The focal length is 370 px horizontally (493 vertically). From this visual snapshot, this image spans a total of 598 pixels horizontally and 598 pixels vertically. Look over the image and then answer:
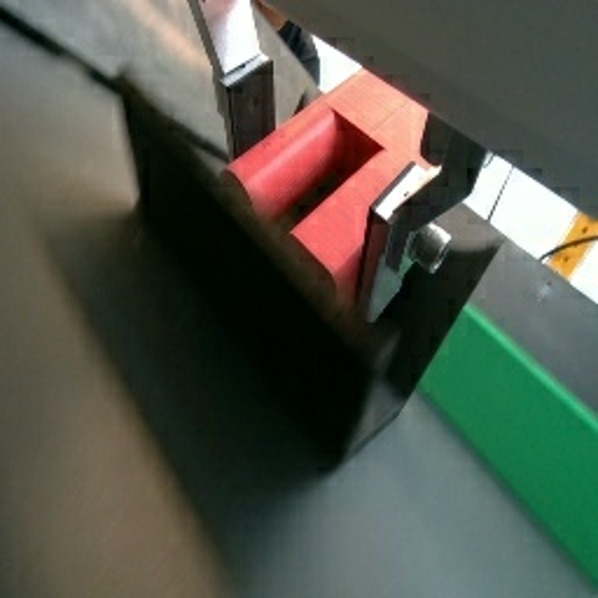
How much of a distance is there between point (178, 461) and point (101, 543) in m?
0.02

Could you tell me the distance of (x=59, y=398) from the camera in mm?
68

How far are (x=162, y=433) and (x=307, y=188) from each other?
10.2 cm

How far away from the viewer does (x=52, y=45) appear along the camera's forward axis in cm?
25.6

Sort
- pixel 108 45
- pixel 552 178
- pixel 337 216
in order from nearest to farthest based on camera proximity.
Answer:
pixel 552 178, pixel 337 216, pixel 108 45

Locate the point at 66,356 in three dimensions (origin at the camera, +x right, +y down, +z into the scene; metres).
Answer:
(-0.047, 0.009, 0.076)

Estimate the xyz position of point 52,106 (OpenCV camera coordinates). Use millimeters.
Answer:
(-120, -72, 180)

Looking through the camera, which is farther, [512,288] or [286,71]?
[286,71]

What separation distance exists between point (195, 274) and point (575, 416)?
0.647ft

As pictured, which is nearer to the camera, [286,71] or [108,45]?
[108,45]

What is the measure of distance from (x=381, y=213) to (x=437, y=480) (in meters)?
0.09

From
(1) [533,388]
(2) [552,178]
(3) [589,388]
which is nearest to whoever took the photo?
(2) [552,178]

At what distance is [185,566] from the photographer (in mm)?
60

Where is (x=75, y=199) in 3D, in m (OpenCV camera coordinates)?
(-0.076, -0.026, 0.127)

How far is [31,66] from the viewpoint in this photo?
207mm

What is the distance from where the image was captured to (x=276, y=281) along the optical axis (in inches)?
3.73

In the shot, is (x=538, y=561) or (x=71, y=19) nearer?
(x=538, y=561)

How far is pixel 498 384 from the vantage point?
20.8 centimetres

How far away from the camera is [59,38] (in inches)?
10.06

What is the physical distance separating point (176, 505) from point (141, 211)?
10.8 cm

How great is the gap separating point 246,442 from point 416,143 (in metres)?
0.11

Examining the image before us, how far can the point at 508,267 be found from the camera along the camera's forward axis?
0.54 m

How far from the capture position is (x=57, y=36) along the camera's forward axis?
25.4 cm
